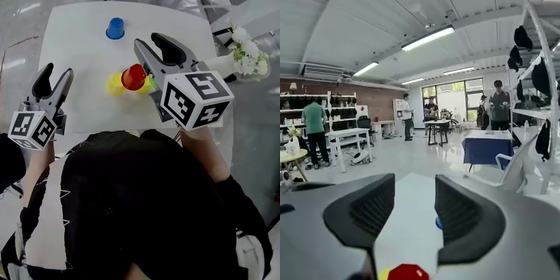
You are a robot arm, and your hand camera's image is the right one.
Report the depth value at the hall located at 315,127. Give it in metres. 2.12 m
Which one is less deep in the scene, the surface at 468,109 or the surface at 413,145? The surface at 413,145
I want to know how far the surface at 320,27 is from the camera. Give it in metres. 1.22 m
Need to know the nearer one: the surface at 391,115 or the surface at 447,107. The surface at 447,107
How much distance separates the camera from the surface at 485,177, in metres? 1.14 m
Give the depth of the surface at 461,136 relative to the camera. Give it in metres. 4.66 m
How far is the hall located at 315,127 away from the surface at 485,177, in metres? 3.16 m
